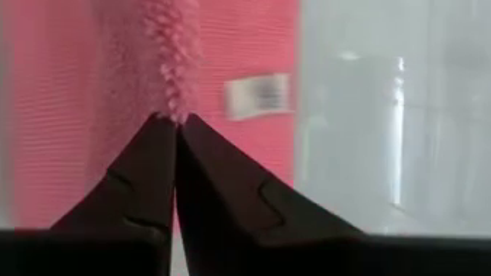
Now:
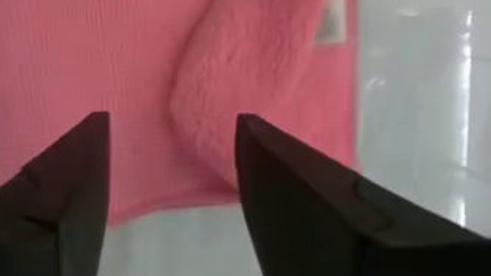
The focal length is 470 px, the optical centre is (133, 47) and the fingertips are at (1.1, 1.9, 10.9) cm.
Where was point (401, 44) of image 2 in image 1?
[342, 86]
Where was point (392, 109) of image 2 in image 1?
[334, 149]
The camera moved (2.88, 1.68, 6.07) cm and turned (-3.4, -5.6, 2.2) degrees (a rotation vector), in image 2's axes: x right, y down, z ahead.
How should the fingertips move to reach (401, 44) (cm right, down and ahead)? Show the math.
Match in image 1: (342, 86)
Lens distortion: small
Corrected for the turn = (342, 86) rotated by (3.4, 5.6, -2.2) degrees = (400, 50)
Disparity in y = 50 - 44 = 6 px, too small to triangulate
Depth by eye ≈ 19.2 cm
Right of the camera = (x - centre x) × depth / focal length = (401 - 133) × 19.2 / 470 = 10.9 cm
Down from the camera = (y - centre y) × depth / focal length = (44 - 47) × 19.2 / 470 = -0.1 cm
Offset = (right, down, depth) - fingertips = (10.9, -0.1, 19.2) - (1.1, 1.9, 10.9) = (9.8, -2.0, 8.3) cm
Would closing now pinch that exact spot? no
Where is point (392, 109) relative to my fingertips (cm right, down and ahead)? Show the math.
Match in image 1: (334, 149)
Lens distortion: small
Corrected for the turn = (334, 149) rotated by (3.4, 5.6, -2.2) degrees = (392, 115)
Disparity in y = 115 - 109 = 6 px, too small to triangulate
Depth by eye ≈ 19.4 cm
Right of the camera = (x - centre x) × depth / focal length = (392 - 133) × 19.4 / 470 = 10.7 cm
Down from the camera = (y - centre y) × depth / focal length = (109 - 47) × 19.4 / 470 = 2.6 cm
Offset = (right, down, depth) - fingertips = (10.7, 2.6, 19.4) - (1.1, 1.9, 10.9) = (9.6, 0.7, 8.5) cm
Would closing now pinch that exact spot? no
